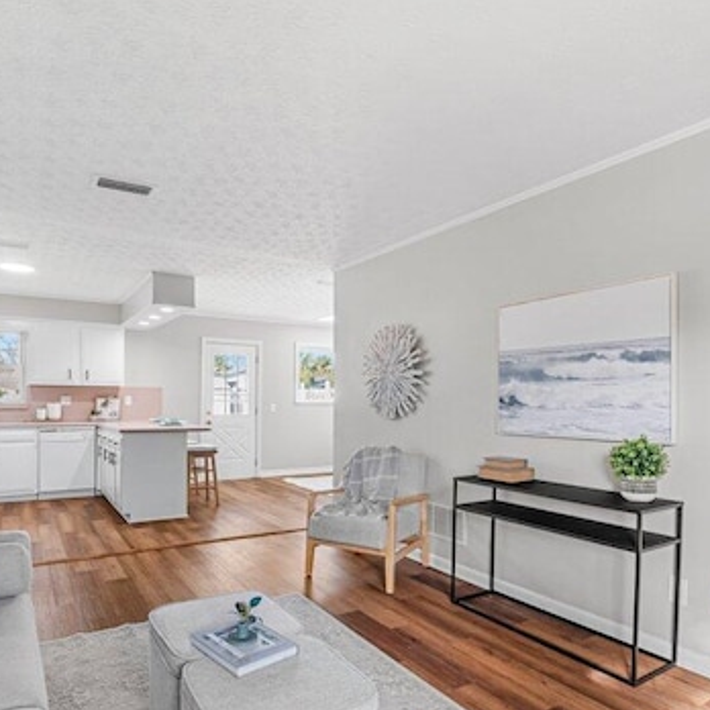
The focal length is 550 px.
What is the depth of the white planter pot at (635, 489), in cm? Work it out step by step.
Edge pixels: (617, 489), (657, 491)
Real span ≈ 18.6 cm
Apparent span = √((657 - 617)² + (491 - 489)²) = 40 px
Depth = focal length · real span / apparent span = 550 · 18.6 / 40 = 255.8 cm
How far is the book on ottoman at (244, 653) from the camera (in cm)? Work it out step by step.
Edge pixels: (196, 651), (297, 645)
Real span ≈ 29.2 cm
Apparent span = √((297 - 196)² + (651 - 645)²) = 101 px
Depth = focal length · real span / apparent span = 550 · 29.2 / 101 = 159.0 cm
